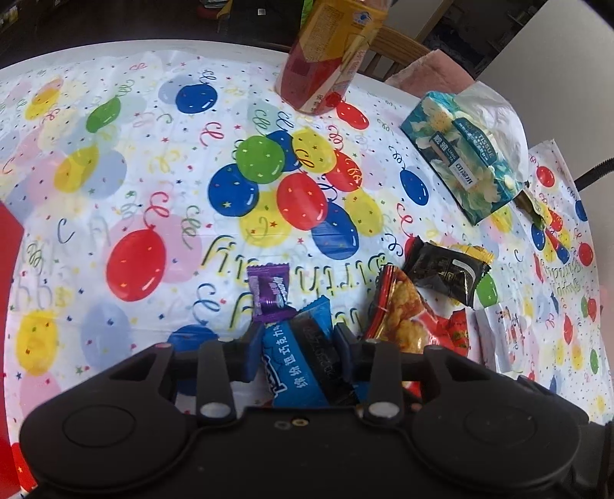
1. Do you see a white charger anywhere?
No.
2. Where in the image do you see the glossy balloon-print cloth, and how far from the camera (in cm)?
(127,173), 18.5 centimetres
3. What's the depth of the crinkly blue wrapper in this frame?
13.0 centimetres.
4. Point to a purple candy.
(269,294)
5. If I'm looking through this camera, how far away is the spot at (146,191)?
18.6 centimetres.
